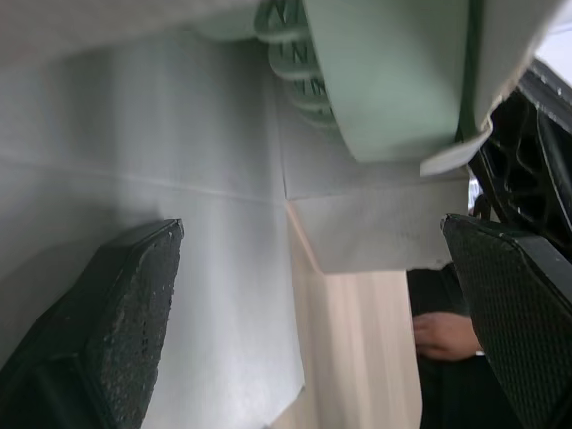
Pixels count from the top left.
Is point (263, 410) in excess of 100 mm from the lens? -> yes
Between point (236, 231) and point (197, 332), which is further from where the shot was taken? -> point (236, 231)
Which is at less depth: point (388, 192) or point (231, 423)? -> point (231, 423)
What is the depth value of point (570, 397)? -> approx. 60 mm
Point (197, 332) and point (570, 397): distance? -> approx. 88 mm
Depth reading at point (133, 383)? -> approx. 71 mm
